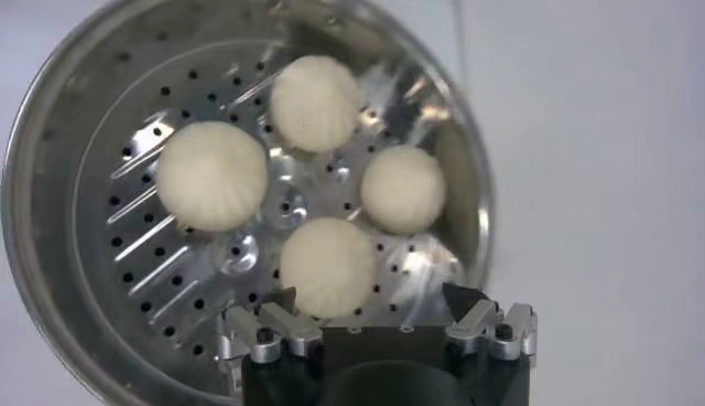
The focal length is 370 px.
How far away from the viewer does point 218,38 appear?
29.0 cm

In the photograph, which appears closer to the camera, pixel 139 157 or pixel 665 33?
pixel 139 157

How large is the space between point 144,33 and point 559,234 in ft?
1.434

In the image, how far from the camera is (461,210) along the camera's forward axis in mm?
298

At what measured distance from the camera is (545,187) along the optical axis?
42.8 centimetres

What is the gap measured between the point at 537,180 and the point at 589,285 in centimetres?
13.0

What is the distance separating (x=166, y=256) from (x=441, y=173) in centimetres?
21.6

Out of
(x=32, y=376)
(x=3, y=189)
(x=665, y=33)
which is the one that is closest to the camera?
(x=3, y=189)

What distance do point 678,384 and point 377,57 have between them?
0.453 meters

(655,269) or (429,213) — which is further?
(655,269)

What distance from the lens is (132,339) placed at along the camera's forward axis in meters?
0.229

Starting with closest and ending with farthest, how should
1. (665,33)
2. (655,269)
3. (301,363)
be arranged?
(301,363) < (655,269) < (665,33)

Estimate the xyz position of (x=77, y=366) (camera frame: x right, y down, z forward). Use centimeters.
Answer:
(-13.0, 7.4, 16.9)

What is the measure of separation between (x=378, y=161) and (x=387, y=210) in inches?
1.62

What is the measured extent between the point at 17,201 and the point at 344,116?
20.1cm

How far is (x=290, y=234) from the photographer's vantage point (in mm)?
289

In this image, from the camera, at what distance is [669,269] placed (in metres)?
0.402

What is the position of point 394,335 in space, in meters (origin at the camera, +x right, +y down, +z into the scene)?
(0.017, 0.056, 0.160)

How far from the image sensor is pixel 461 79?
1.768 feet

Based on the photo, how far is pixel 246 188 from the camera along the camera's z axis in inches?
9.56

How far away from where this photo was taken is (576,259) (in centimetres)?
40.8

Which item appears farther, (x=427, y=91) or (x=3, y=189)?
(x=427, y=91)

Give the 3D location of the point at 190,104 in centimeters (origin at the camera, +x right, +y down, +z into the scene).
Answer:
(-12.8, -7.9, 27.9)
